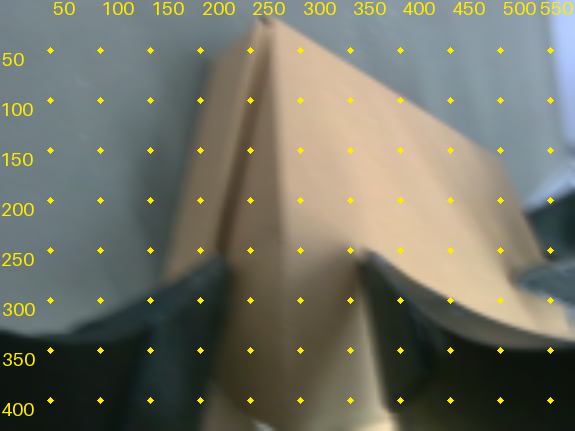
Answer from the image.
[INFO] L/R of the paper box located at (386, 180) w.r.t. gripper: right
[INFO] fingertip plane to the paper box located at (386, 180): 4.7 centimetres
